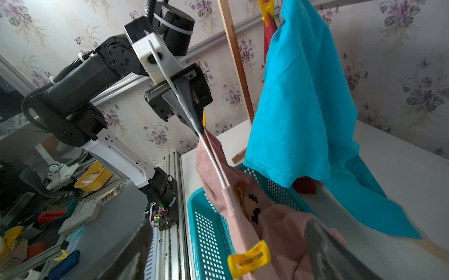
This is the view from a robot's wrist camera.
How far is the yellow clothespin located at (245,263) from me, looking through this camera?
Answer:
122 mm
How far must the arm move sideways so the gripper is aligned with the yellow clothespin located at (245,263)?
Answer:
right 14 mm
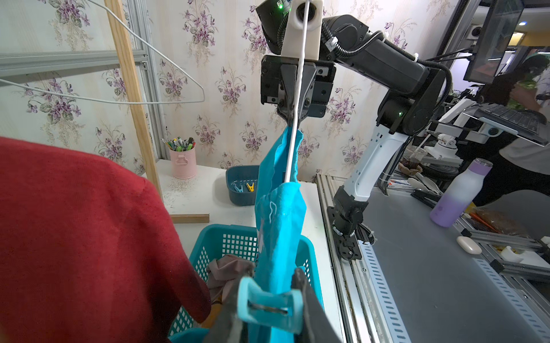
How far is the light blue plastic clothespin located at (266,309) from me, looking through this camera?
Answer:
72 mm
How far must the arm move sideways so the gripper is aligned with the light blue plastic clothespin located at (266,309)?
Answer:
left 2 mm
